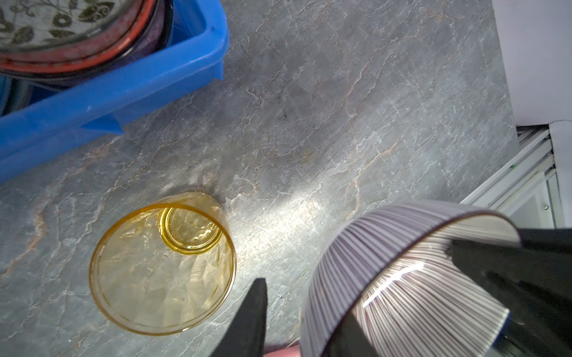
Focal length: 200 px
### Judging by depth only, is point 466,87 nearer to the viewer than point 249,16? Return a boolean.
False

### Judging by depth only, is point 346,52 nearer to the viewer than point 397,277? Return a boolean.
False

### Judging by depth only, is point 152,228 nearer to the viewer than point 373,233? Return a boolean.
False

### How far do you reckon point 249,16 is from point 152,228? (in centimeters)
22.6 cm.

